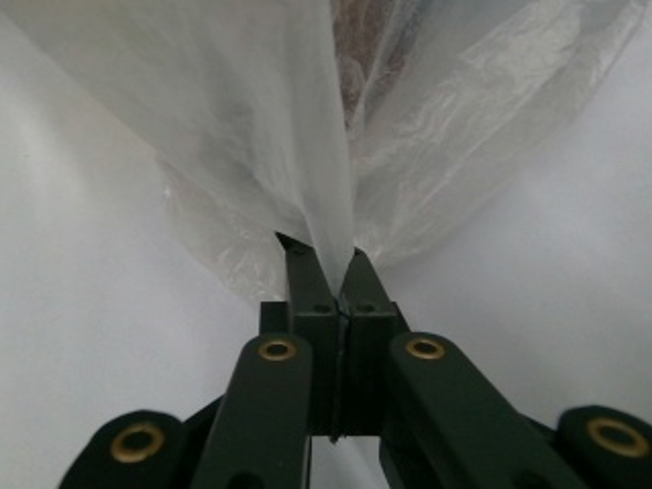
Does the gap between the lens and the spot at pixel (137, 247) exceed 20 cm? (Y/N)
N

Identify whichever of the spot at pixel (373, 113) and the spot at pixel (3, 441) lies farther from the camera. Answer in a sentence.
The spot at pixel (373, 113) is more distant.

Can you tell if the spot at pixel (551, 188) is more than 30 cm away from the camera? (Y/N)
N

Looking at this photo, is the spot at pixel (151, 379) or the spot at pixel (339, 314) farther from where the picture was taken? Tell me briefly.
The spot at pixel (151, 379), I'd say.

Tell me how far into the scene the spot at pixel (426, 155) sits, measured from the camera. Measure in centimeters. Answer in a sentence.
Its depth is about 12.9 cm.

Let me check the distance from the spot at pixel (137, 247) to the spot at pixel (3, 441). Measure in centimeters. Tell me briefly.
Close to 6.2 cm.

